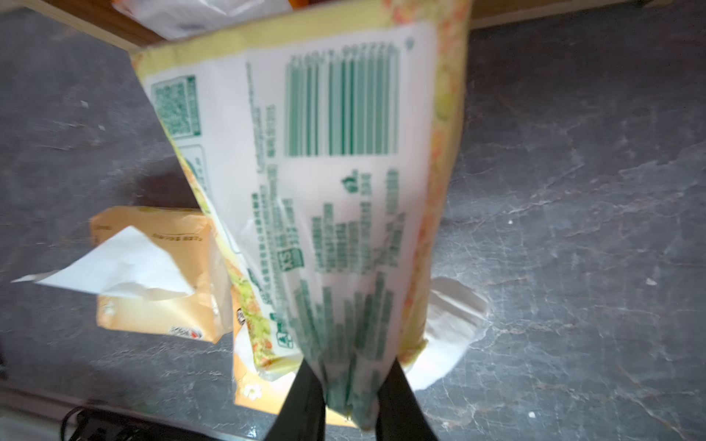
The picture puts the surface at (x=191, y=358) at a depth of 276 mm.
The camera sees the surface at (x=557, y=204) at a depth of 174 mm.
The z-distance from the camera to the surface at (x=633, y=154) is 161 mm.
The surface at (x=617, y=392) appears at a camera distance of 183 mm.
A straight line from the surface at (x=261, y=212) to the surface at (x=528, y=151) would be 187 mm long.
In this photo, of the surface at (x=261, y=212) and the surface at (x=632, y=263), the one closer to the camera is the surface at (x=261, y=212).
